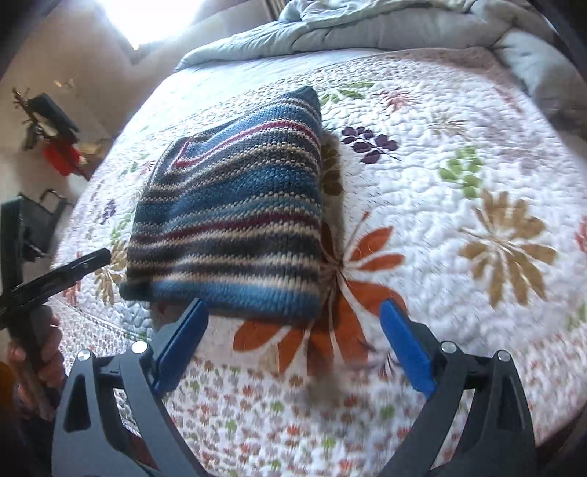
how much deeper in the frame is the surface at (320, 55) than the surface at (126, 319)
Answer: 0.30 metres
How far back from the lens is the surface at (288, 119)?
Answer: 0.22 metres
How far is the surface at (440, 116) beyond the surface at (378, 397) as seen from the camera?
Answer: 0.12 metres
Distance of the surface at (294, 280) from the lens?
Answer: 0.17 metres
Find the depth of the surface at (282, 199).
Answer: 0.19 metres
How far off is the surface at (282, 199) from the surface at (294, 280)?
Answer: 0.07 metres
